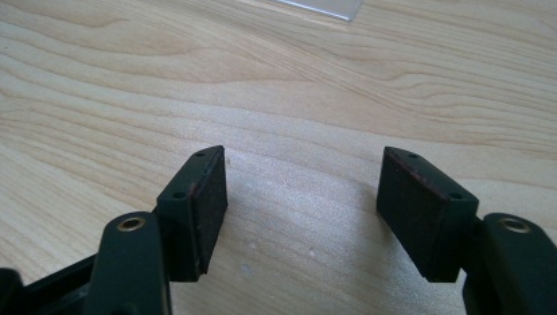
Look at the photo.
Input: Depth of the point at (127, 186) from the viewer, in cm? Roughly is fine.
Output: Its depth is about 11cm.
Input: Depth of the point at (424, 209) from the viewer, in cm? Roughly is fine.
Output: Its depth is about 7cm.
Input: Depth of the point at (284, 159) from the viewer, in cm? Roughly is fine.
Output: Its depth is about 12cm.
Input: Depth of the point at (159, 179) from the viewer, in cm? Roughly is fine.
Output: Its depth is about 12cm.
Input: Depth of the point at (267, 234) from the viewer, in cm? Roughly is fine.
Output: Its depth is about 11cm.
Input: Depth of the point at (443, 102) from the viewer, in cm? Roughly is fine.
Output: Its depth is about 13cm.
